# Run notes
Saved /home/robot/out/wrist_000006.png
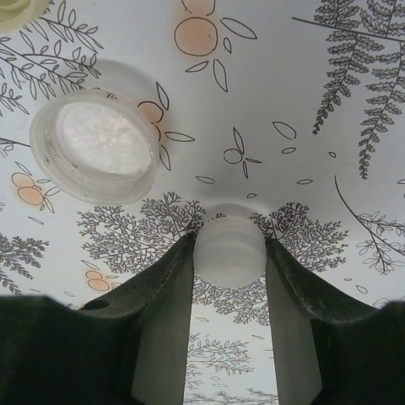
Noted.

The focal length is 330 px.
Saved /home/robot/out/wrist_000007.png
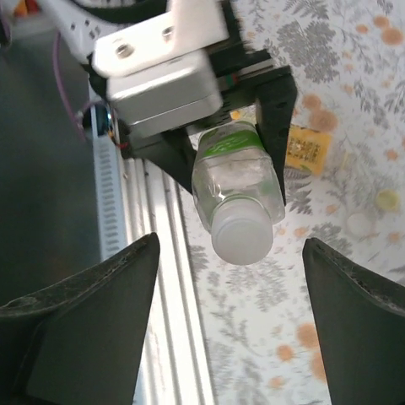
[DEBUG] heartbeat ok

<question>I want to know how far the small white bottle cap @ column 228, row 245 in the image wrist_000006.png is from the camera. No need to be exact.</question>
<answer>The z-distance from the camera to the small white bottle cap @ column 228, row 245 in the image wrist_000006.png is 0.13 m.</answer>
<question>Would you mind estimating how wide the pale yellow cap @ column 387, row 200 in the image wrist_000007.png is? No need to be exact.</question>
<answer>For the pale yellow cap @ column 387, row 200 in the image wrist_000007.png, the width is 0.04 m.</answer>
